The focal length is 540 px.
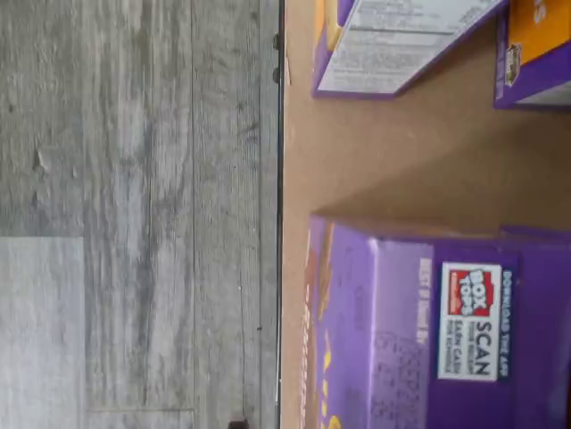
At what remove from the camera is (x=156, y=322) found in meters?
0.384

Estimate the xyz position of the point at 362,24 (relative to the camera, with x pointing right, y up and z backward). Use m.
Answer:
(0.023, 0.066, -0.180)

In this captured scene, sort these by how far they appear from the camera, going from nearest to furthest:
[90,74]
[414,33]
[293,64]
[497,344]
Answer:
[497,344] → [414,33] → [293,64] → [90,74]

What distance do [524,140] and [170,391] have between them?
287 millimetres

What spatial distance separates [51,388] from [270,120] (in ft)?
0.803

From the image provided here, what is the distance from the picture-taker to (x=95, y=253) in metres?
0.380

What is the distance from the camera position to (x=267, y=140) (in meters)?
0.383

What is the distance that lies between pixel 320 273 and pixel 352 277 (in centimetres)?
7.5

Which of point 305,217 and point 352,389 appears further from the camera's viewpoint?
point 305,217

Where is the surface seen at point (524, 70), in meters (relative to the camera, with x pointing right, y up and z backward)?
(0.118, 0.078, -0.276)

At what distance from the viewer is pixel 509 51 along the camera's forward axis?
0.291m

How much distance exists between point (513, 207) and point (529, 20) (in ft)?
0.340

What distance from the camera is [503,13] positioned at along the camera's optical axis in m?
0.299

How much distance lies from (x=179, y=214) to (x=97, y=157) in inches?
2.69

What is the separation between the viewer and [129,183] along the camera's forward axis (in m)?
0.379

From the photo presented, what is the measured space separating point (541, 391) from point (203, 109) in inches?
12.20

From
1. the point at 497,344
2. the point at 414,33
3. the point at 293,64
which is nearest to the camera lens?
the point at 497,344

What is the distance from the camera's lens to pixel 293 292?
31.8cm

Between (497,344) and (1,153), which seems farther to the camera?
(1,153)

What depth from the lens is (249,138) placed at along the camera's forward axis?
38.1 cm

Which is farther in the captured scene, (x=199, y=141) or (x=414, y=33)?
(x=199, y=141)

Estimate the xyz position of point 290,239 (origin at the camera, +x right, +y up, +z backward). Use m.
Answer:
(-0.002, -0.009, -0.318)

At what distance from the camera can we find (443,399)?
11.5 centimetres
